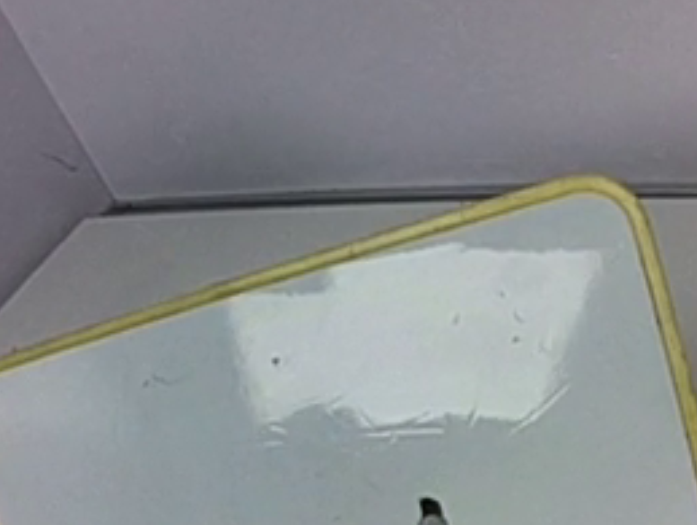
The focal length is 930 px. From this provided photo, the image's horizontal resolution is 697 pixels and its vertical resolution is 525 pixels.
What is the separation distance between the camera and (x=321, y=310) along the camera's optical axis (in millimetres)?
318

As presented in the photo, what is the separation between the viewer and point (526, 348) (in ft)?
0.98

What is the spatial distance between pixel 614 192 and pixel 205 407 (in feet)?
0.53

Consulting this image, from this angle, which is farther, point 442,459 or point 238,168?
point 238,168

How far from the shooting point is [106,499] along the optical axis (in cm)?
35.0

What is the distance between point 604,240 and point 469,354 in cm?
5.8

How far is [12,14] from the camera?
93.2cm

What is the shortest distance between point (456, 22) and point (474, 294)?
0.40 meters

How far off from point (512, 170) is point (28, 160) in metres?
0.55

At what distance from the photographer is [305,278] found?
0.32m

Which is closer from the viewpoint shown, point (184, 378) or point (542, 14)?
point (184, 378)

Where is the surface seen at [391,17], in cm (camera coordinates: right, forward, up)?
(3.0, 68.0, 18.4)

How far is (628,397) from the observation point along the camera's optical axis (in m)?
0.29

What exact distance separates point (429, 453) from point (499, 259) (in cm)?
7.0

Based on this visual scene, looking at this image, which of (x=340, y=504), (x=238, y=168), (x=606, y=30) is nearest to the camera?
(x=340, y=504)

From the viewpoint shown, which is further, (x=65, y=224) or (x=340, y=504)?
(x=65, y=224)

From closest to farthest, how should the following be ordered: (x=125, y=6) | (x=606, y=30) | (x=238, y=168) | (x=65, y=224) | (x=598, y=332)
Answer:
(x=598, y=332), (x=606, y=30), (x=125, y=6), (x=238, y=168), (x=65, y=224)

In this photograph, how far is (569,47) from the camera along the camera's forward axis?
0.61m

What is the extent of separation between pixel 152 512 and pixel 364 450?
0.301 feet

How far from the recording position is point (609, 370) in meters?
0.29

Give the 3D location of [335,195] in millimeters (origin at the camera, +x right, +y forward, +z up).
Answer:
(-12, 835, 60)

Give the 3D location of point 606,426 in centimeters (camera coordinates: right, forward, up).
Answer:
(8.4, 29.2, -5.3)

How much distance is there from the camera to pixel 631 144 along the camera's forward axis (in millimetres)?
638
